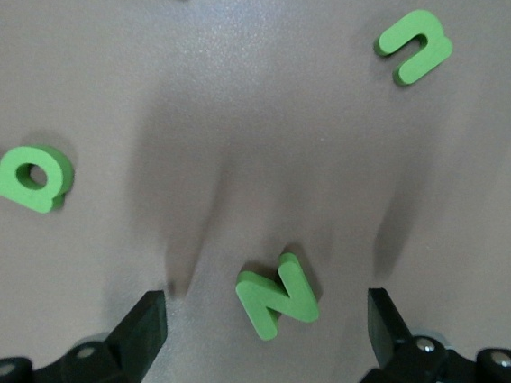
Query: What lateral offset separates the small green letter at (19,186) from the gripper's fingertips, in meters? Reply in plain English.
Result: The TCP must translate sideways to align with the small green letter at (19,186), by 0.096 m left.
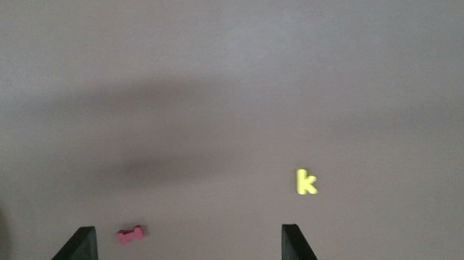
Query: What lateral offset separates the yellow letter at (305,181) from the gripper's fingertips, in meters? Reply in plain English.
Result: The TCP must translate sideways to align with the yellow letter at (305,181), by 0.132 m right.
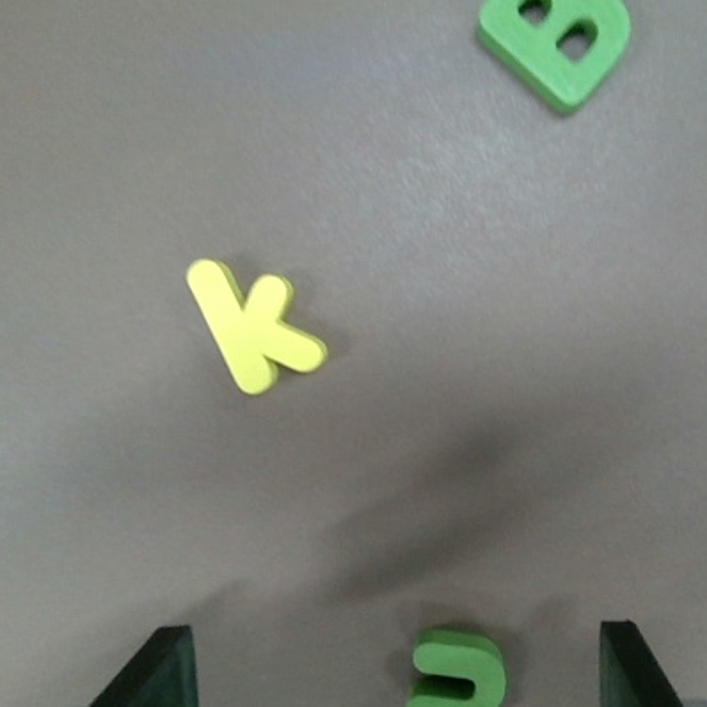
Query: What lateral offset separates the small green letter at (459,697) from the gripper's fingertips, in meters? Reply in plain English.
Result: The TCP must translate sideways to align with the small green letter at (459,697), by 0.015 m right.
